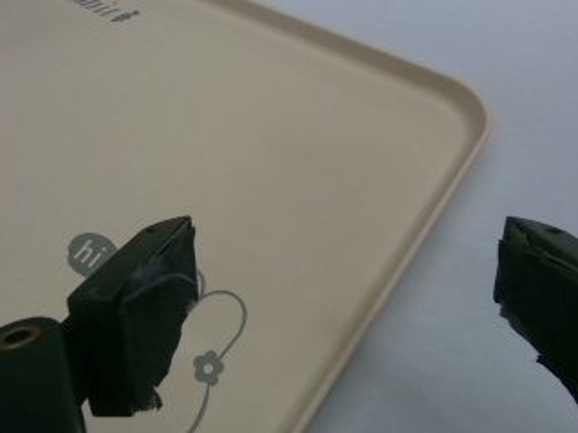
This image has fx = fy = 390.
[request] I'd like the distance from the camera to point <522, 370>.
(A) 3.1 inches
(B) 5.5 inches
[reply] (B) 5.5 inches
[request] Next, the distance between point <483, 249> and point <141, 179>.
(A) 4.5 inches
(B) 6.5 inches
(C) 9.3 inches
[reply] (B) 6.5 inches
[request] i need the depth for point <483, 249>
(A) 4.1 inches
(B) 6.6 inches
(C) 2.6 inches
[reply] (B) 6.6 inches
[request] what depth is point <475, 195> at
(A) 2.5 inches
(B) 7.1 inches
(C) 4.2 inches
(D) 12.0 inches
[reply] (B) 7.1 inches
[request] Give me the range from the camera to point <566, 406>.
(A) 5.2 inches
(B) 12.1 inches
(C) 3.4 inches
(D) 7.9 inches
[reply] (A) 5.2 inches
